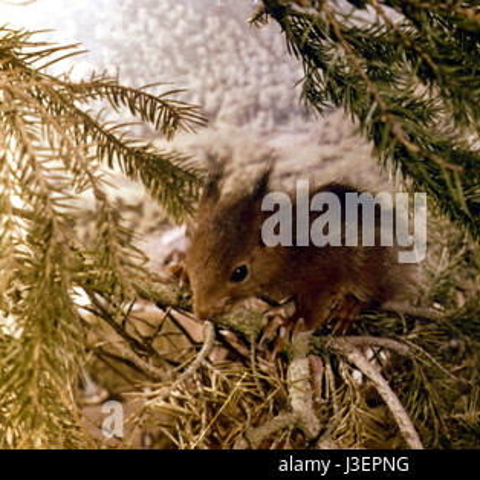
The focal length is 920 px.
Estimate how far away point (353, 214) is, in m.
0.673
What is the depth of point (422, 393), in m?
0.675
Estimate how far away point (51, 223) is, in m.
0.491
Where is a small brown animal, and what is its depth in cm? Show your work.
Pixel: (283, 268)
Endpoints: (191, 240), (405, 292)
Size in pixels = sqrt((405 - 191)**2 + (292 - 240)**2) = 220 px
Real size ~ 16.0 cm
Distance from the camera = focal length * real size / size in pixels = 920 * 16.0 / 220 = 66.9 cm
